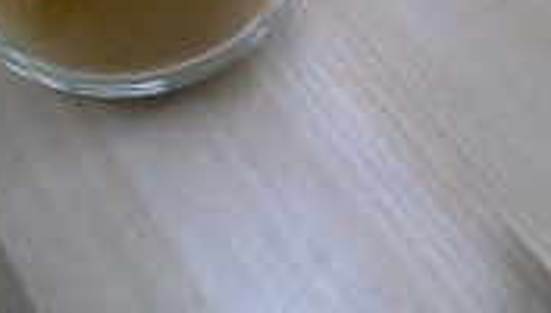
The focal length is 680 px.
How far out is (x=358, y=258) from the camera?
0.13 meters

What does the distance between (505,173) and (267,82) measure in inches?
2.03

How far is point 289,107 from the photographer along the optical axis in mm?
147

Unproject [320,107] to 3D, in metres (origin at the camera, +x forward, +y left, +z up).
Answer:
(0.148, -0.009, 0.010)

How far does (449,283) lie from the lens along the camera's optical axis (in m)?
0.13

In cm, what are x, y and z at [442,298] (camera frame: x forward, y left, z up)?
(13.2, -3.0, -2.6)

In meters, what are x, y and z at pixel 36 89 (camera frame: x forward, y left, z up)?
(0.140, 0.051, 0.014)

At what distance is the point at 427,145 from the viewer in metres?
0.15

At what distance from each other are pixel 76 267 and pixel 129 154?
26mm

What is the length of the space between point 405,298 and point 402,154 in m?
0.03

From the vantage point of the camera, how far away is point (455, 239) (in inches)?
5.43

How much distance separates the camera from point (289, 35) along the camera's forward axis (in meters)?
0.15

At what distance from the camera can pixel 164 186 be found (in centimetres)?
13.4

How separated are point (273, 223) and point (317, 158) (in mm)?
17

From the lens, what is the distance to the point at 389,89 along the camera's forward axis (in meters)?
0.15

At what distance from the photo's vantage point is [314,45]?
15.5cm

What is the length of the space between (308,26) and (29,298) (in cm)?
8.5

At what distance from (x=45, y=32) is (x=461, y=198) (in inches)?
3.44
